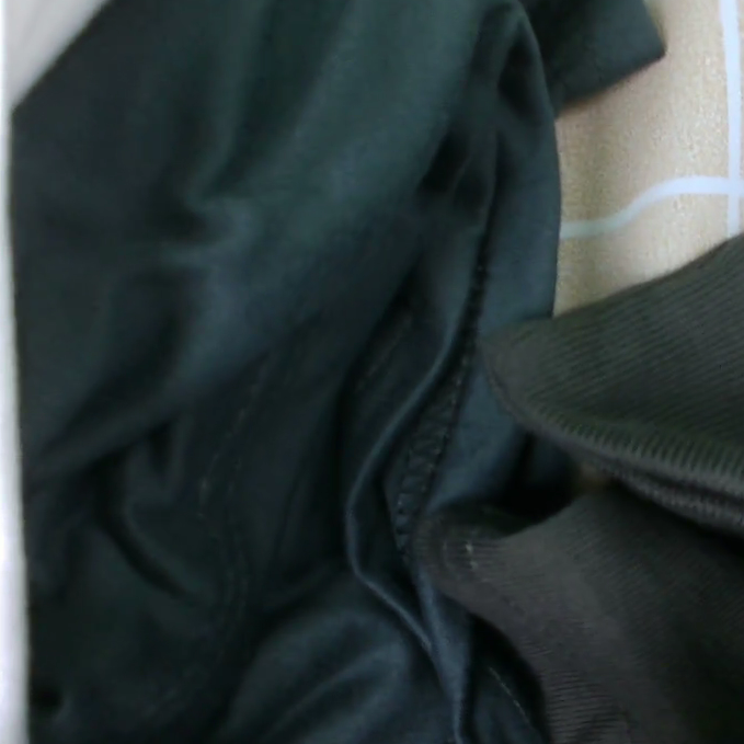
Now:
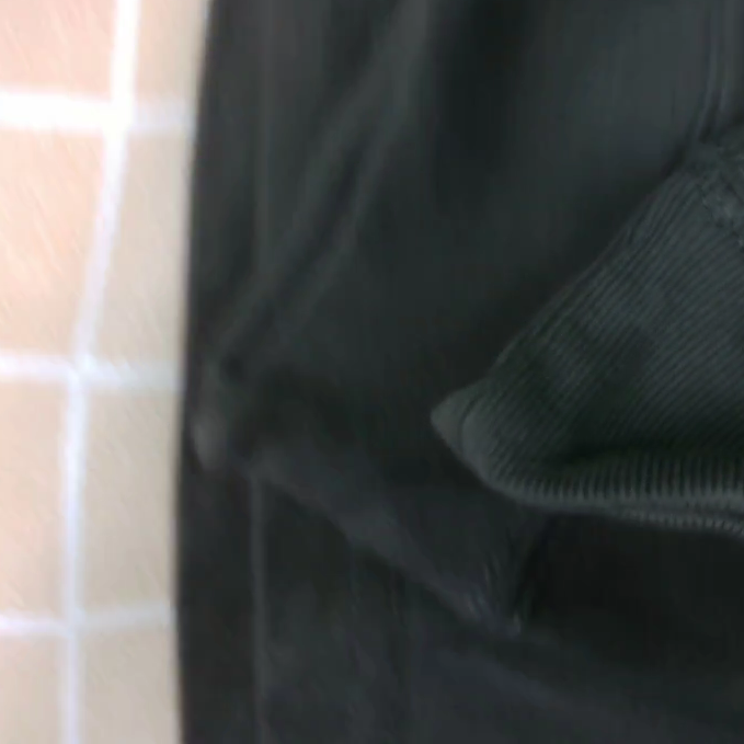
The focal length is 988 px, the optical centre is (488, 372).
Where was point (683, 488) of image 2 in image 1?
moved
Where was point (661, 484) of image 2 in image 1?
moved
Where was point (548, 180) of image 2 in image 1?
out of view
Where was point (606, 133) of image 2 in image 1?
out of view
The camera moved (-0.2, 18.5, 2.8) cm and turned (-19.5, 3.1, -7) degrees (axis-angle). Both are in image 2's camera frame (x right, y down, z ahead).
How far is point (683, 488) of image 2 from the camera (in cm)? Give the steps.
Match in image 1: it moved, so can't triangulate
Depth by eye ≈ 13.1 cm
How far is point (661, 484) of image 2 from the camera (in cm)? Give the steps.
Match in image 1: it moved, so can't triangulate
Depth by eye ≈ 13.2 cm
